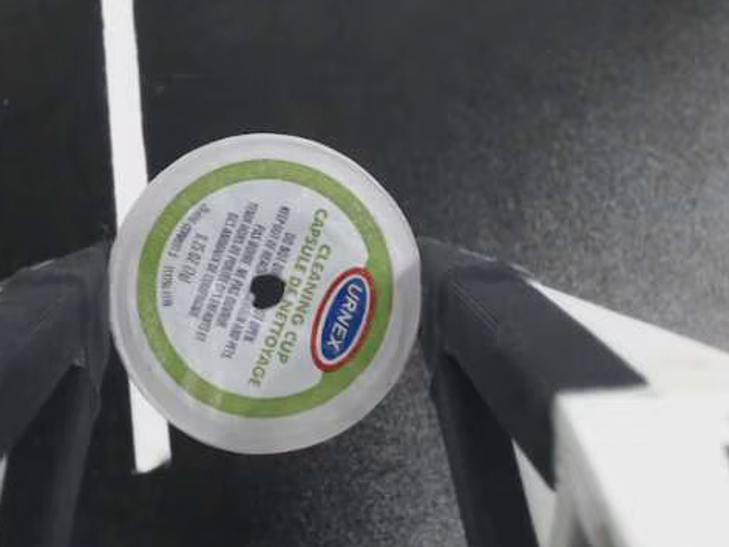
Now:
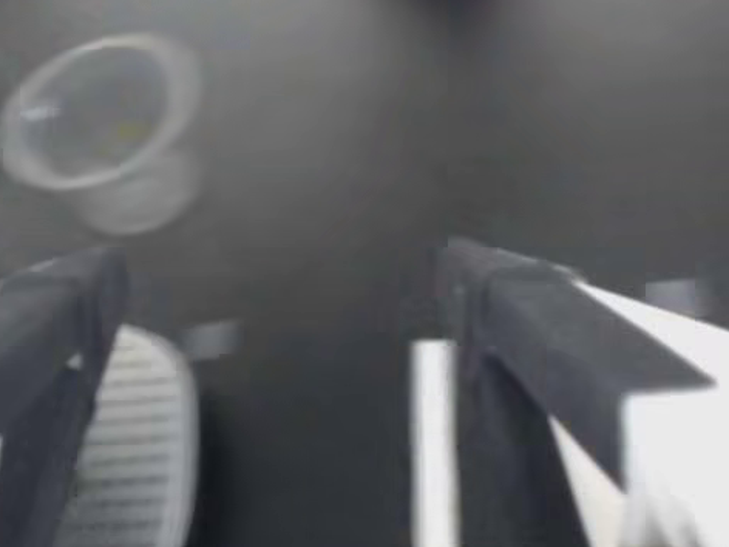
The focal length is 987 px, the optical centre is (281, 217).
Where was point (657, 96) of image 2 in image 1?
out of view
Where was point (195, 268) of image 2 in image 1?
out of view
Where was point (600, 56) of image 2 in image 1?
out of view
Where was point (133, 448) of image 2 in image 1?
out of view
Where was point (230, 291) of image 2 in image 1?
out of view
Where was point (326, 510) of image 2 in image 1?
out of view
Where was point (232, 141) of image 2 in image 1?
out of view
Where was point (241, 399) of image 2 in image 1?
out of view
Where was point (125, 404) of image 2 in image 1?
out of view
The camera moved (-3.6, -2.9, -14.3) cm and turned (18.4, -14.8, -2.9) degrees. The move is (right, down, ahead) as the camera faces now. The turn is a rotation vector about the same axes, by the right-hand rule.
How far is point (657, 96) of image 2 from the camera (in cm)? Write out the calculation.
In image 1: out of view, so can't triangulate
Depth ≈ 47.7 cm
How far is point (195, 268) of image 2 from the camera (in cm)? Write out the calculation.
In image 1: out of view, so can't triangulate
Depth ≈ 48.7 cm
